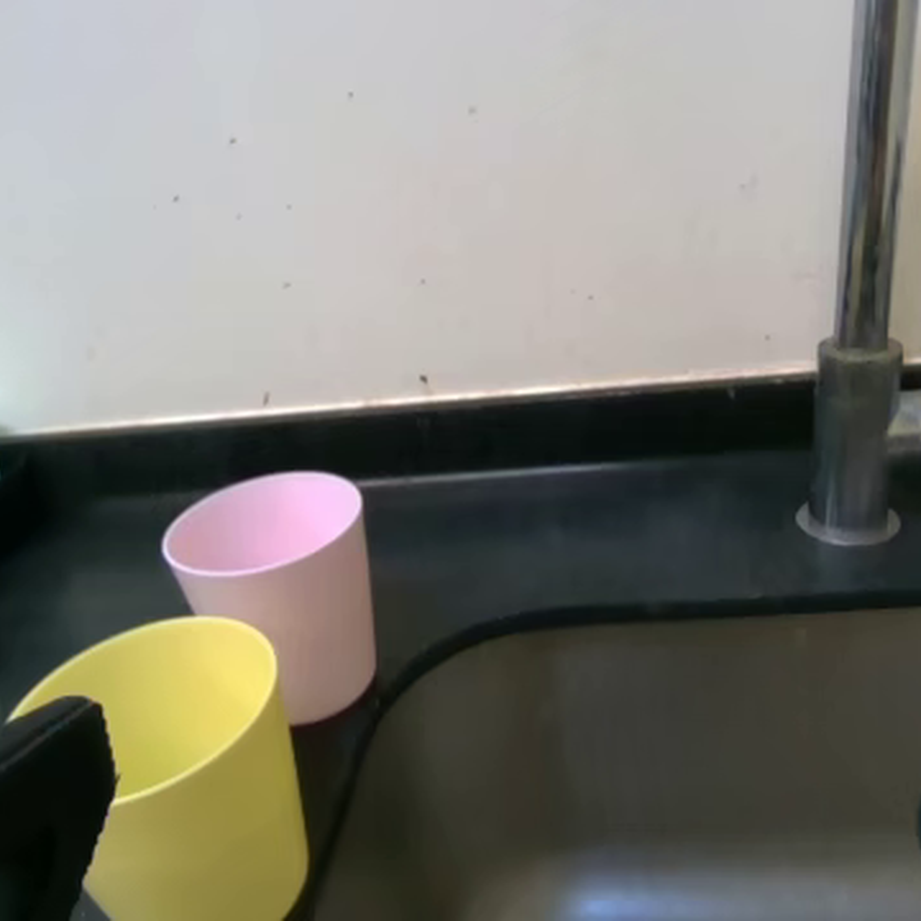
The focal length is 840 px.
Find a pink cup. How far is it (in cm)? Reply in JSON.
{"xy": [267, 541], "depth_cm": 35.0}
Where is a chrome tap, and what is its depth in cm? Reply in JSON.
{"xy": [881, 423], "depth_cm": 39.1}
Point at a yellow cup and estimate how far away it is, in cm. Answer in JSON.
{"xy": [203, 848], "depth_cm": 22.0}
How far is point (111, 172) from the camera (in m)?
0.472
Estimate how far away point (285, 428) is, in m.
0.515
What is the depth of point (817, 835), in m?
0.395
